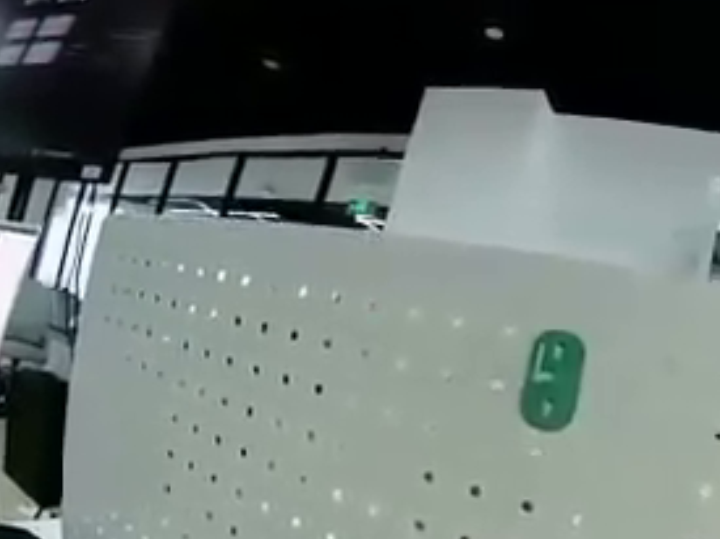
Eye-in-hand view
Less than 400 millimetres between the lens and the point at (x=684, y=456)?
Yes.
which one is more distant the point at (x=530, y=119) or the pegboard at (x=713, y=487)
point at (x=530, y=119)
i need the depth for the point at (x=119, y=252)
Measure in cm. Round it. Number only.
47
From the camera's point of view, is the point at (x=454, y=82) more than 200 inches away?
No.
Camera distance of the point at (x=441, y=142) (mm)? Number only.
3097
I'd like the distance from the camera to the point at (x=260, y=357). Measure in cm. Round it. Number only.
33
